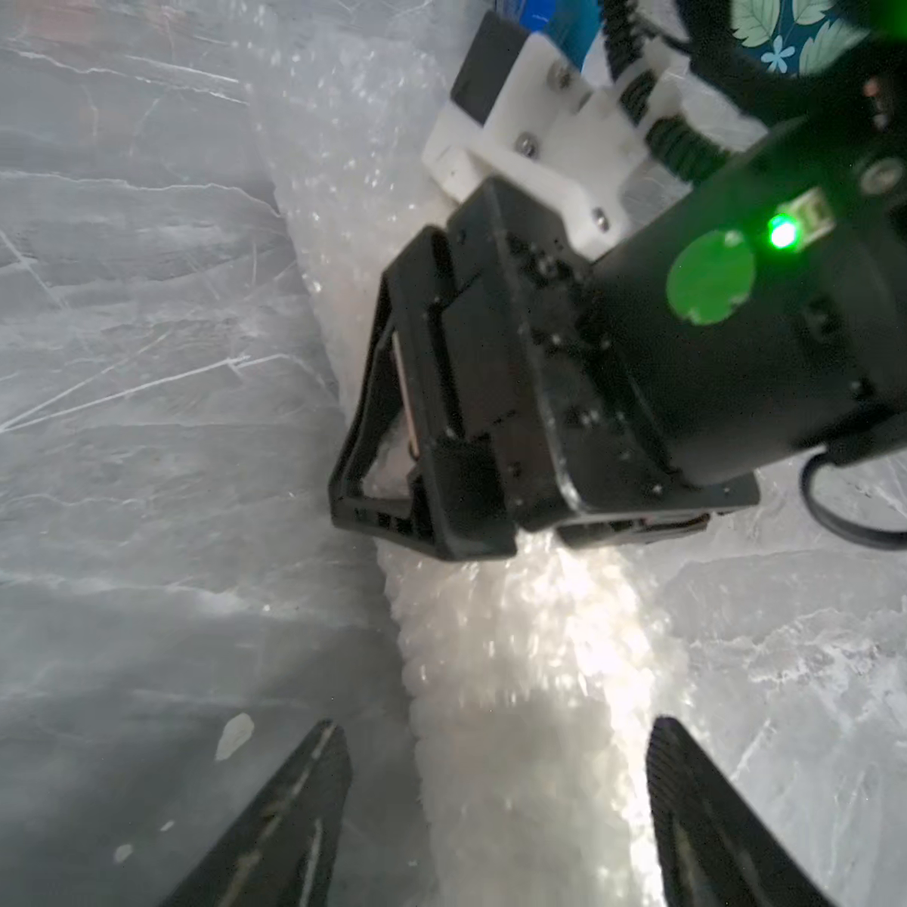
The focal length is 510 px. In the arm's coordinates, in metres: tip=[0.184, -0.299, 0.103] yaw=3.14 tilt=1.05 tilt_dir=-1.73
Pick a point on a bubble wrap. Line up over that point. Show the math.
Bubble wrap: at (512, 643)
Where the gripper would land: (438, 764)
Offset right in the picture ≈ 0.007 m
Offset up in the picture ≈ 0.022 m
Picture right, in the arm's axes = (cos(yaw), sin(yaw)) = (cos(3.14), sin(3.14)) = (-1.000, 0.002)
Picture up, in the arm's axes = (-sin(yaw), cos(yaw)) = (-0.002, -1.000)
Move = offset right × picture right + offset up × picture up = 0.007 × (-1.000, 0.002) + 0.022 × (-0.002, -1.000) = (-0.007, -0.022) m
New position = tip + move = (0.184, -0.299) + (-0.007, -0.022) = (0.177, -0.321) m
Distance to move = √((-0.007)² + (-0.022)²) = 0.023 m
Lined up before the move (within 0.02 m)? 0.023 ≥ 0.02, so no
